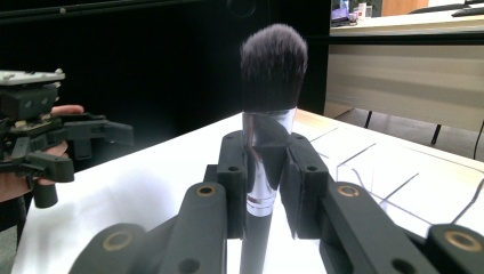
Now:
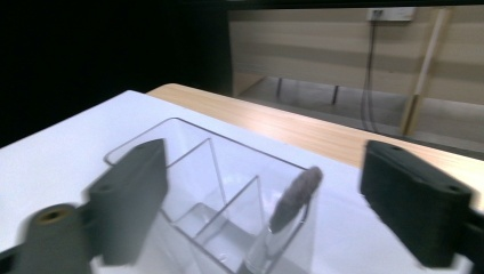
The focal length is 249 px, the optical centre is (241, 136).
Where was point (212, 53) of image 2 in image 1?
[308, 81]
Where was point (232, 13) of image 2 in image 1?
[332, 46]
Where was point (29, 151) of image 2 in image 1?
[191, 142]
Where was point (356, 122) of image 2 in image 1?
hidden
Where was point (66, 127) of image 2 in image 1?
[212, 129]
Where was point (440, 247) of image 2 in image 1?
on the gripper
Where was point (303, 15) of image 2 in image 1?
[407, 50]
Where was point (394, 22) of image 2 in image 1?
out of view
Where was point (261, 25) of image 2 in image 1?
[359, 59]
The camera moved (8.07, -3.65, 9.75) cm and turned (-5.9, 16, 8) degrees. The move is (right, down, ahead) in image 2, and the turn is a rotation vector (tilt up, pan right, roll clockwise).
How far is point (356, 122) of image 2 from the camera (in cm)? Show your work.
Same point in image 1: hidden, so can't triangulate
Depth ~ 152.8 cm
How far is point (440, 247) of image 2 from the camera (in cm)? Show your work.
Same point in image 1: it moves with the camera, so can't triangulate
Depth ~ 6.5 cm
